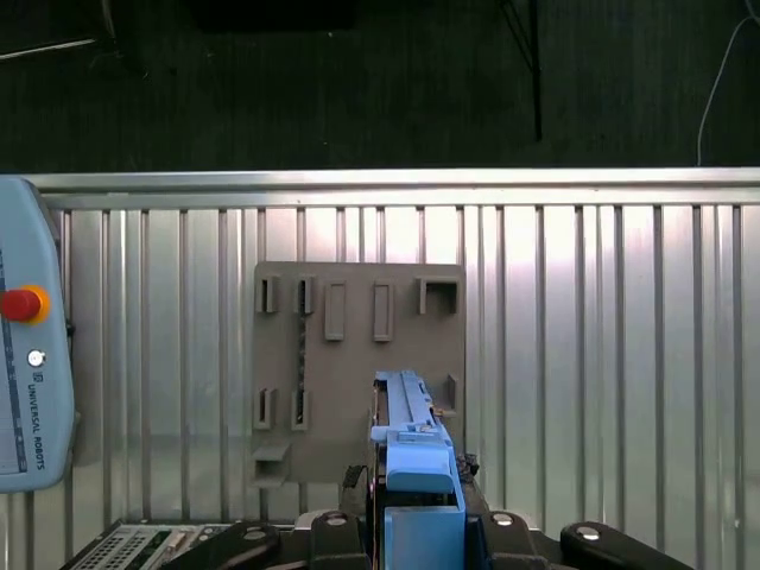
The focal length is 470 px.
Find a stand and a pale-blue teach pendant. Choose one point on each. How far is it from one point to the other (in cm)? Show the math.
Stand: at (358, 358), depth ≈ 45.7 cm
Pale-blue teach pendant: at (24, 405), depth ≈ 42.8 cm
Difference in the image plane ≈ 30.9 cm
Depth difference = 45.7 - 42.8 = 2.9 cm
Total distance = √(difference in the image plane² + depth difference²) = √(30.9² + 2.9²) = 31.0 cm
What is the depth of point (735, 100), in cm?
128.3
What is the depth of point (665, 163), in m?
1.283
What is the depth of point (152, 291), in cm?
46.8
